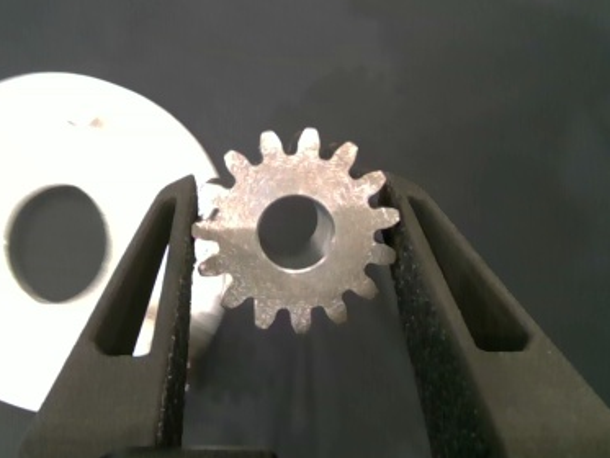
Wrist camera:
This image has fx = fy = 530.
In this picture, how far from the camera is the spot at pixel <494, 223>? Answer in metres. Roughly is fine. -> about 0.21 metres
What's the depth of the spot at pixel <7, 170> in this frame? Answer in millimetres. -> about 202 millimetres
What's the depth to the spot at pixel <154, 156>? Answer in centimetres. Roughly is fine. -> about 21 centimetres
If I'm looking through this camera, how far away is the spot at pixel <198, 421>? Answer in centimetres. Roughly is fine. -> about 21 centimetres
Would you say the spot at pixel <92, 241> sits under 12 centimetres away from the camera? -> nope
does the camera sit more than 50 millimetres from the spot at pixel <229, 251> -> yep
